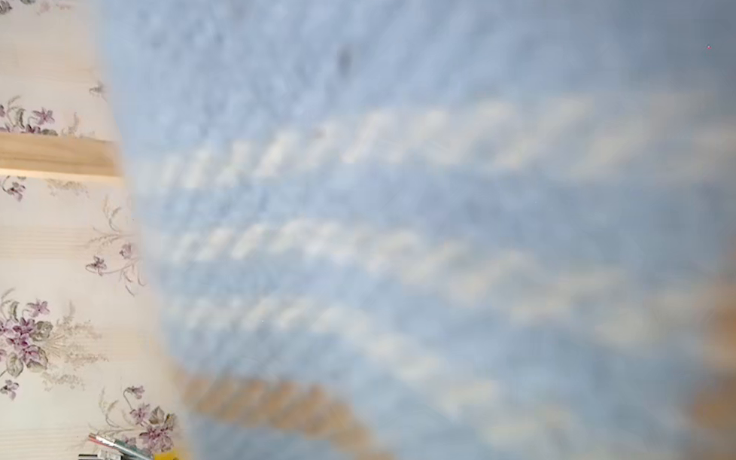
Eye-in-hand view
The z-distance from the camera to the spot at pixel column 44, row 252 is 21.6 in.
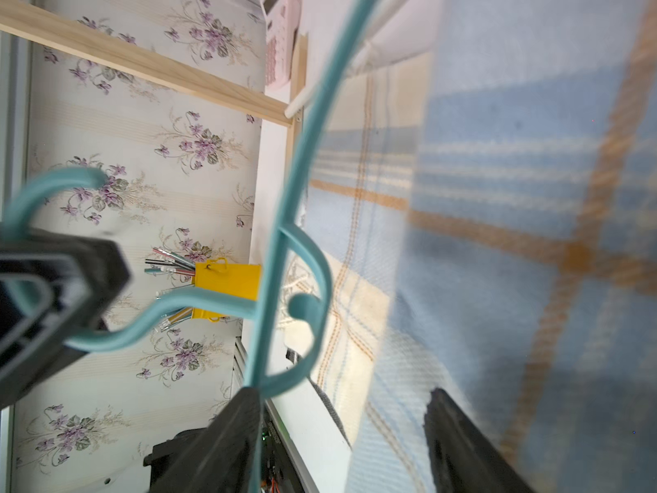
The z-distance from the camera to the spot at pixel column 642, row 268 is 3.1 in.
